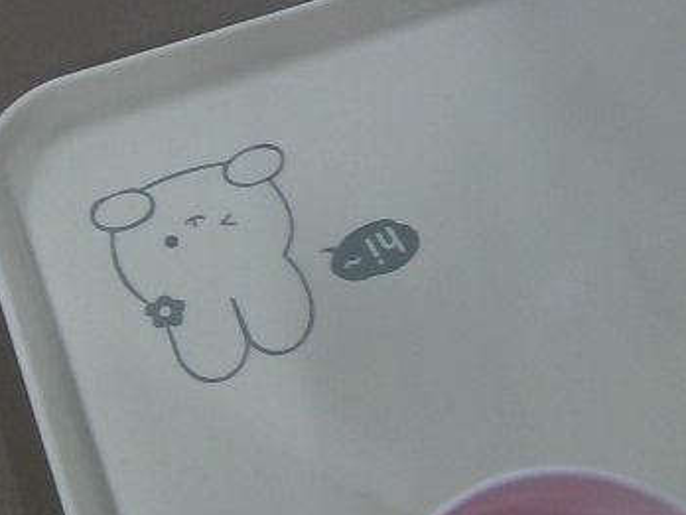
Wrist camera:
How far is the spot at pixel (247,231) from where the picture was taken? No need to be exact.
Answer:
27 cm
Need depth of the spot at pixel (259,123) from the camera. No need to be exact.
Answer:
28 cm
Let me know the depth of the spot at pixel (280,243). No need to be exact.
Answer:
27 cm
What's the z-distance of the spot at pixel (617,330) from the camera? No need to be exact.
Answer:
28 cm
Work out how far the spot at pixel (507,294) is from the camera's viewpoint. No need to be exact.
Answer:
28 cm
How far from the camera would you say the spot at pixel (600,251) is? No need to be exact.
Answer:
29 cm
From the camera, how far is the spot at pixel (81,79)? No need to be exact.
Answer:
27 cm
